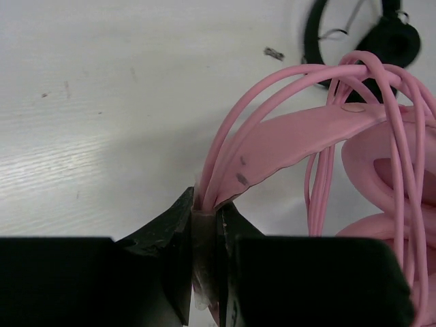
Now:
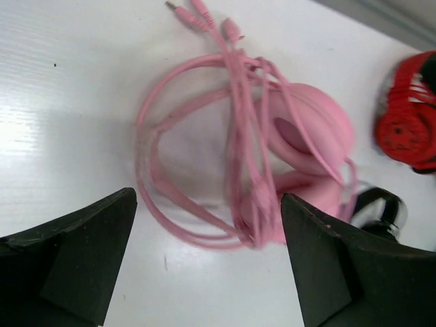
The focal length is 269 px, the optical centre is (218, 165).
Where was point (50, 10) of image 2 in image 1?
out of view
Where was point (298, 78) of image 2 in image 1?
out of view
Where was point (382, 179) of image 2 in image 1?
out of view
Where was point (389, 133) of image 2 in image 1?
out of view
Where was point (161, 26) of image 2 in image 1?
out of view
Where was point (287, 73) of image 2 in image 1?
out of view
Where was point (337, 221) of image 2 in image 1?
on the gripper
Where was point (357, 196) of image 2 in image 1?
out of view
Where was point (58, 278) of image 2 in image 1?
on the gripper
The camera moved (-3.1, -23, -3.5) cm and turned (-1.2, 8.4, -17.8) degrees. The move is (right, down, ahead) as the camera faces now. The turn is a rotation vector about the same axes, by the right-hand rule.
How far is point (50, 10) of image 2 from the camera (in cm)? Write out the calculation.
In image 1: out of view, so can't triangulate
Depth ≈ 21.0 cm
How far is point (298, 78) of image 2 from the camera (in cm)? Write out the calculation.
In image 1: out of view, so can't triangulate
Depth ≈ 33.7 cm
